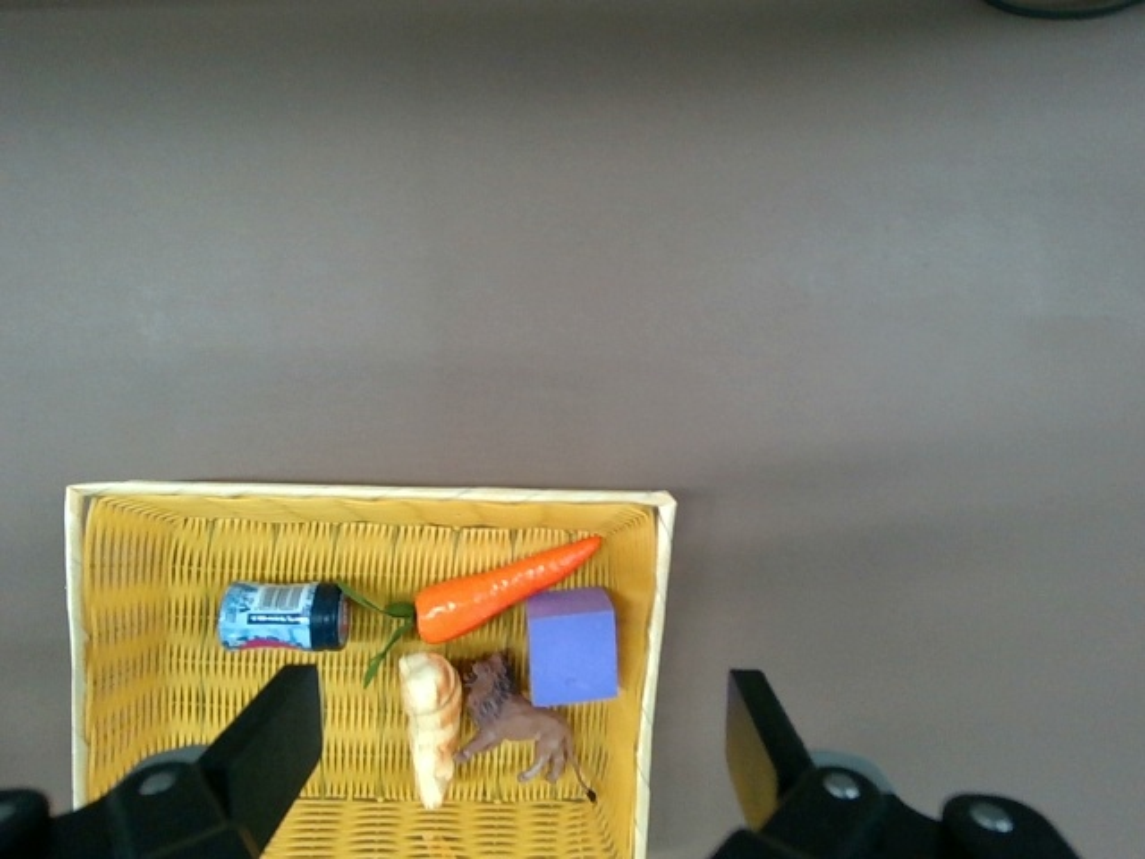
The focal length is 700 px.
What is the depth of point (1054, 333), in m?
0.55
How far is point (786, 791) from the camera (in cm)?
11.0
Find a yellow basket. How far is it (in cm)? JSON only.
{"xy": [156, 550], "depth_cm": 49.1}
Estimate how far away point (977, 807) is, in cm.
9.8
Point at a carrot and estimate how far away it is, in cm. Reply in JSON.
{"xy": [448, 609], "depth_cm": 48.9}
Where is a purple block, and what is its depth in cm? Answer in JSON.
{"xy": [569, 621], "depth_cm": 47.0}
